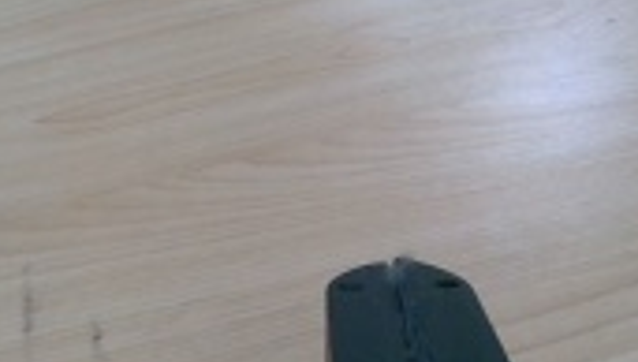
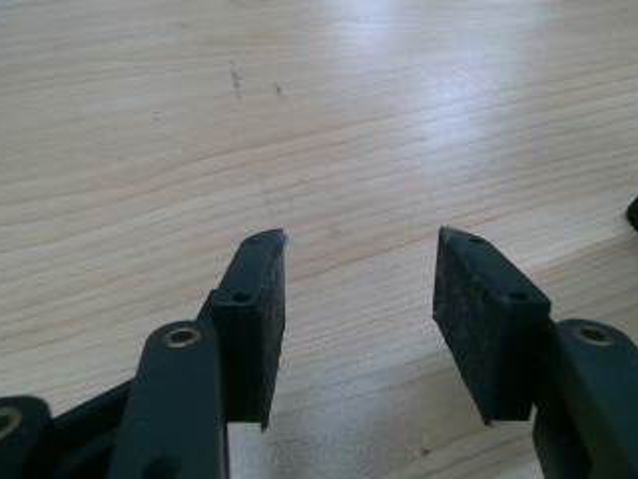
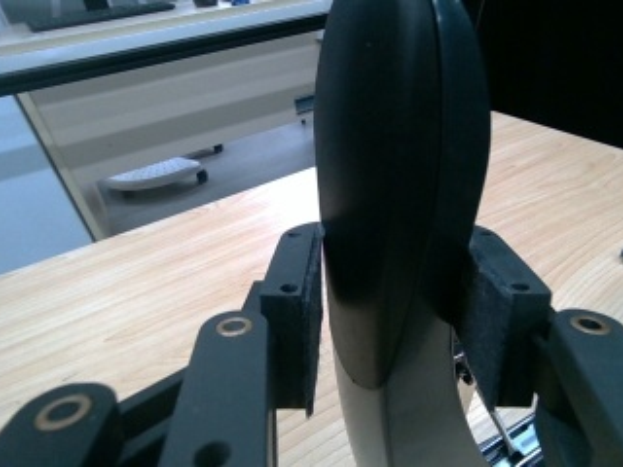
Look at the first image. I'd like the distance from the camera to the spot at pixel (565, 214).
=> 274mm
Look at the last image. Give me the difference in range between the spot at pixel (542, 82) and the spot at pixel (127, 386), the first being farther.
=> 1081mm
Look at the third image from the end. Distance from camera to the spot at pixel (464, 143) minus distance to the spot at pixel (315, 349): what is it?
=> 68mm
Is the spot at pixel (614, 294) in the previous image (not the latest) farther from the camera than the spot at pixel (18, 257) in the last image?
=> no
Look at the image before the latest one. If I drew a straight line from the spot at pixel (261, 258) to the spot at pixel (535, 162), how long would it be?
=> 154mm
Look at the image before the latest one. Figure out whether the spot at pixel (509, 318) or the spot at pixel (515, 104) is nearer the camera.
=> the spot at pixel (509, 318)
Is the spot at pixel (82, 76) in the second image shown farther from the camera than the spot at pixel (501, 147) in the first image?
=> no
